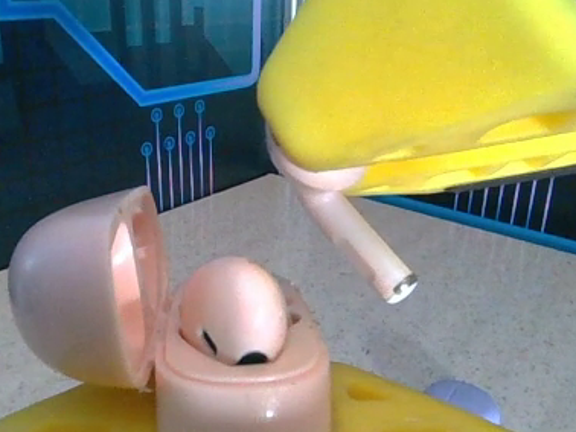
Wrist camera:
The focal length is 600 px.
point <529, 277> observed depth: 24.5 in.
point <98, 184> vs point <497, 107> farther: Point <98, 184>.
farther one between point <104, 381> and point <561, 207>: Point <561, 207>.
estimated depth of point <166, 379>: 2.5 in.
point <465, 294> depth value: 22.9 in.
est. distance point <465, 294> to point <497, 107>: 21.5 in.
